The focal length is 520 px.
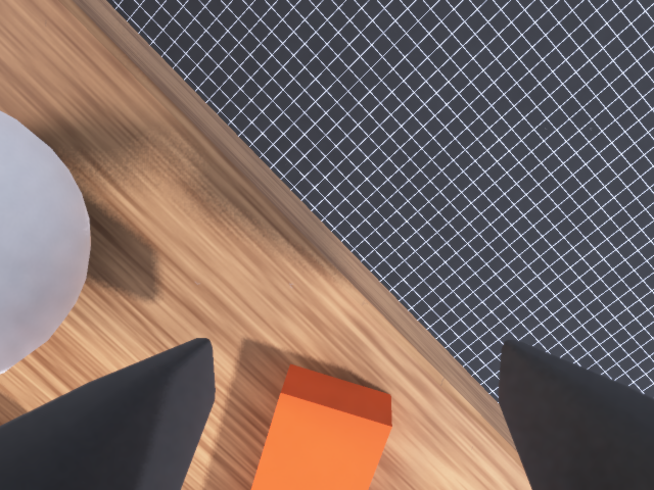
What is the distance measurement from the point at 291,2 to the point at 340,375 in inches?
26.89

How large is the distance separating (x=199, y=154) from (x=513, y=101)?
0.683m

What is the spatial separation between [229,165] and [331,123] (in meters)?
0.641

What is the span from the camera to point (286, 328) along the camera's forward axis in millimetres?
150

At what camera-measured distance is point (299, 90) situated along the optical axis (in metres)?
0.753

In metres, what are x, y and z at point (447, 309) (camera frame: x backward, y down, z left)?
(-0.822, 0.103, -0.190)

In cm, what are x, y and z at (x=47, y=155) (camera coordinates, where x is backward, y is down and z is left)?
(-11.6, -2.0, 6.1)

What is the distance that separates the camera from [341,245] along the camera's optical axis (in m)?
0.168

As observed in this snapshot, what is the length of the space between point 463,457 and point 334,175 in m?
0.648

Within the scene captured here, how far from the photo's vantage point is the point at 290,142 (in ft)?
2.541

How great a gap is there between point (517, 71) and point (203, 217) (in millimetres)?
687

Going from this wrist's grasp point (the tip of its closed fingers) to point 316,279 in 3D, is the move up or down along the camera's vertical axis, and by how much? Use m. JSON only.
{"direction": "up", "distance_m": 0.020}

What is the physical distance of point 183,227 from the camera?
0.475ft

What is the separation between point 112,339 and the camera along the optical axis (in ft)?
0.514

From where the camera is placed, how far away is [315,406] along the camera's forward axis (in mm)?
138

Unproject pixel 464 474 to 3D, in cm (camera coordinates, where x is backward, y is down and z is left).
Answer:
(-15.8, 7.0, -4.2)

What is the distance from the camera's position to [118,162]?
0.142 meters

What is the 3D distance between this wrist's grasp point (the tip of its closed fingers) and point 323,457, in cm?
3.5

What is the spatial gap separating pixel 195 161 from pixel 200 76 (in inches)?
26.66

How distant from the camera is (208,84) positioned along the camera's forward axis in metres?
0.763
